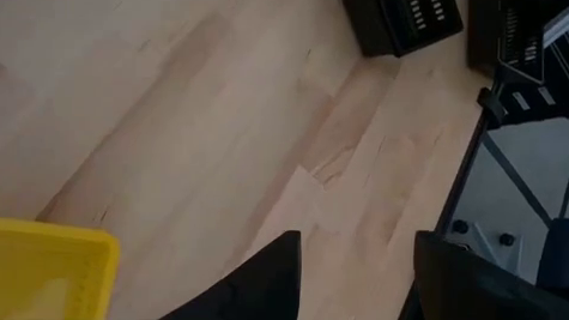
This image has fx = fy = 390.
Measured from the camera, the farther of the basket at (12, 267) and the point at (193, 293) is the point at (193, 293).
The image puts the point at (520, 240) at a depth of 187.1 centimeters.
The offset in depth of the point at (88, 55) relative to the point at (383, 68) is -14.0 centimeters.
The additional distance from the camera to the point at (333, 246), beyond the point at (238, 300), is 31.2 centimeters.
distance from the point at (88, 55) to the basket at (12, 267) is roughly 14.8 centimeters
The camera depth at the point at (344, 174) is 39.2 centimeters.
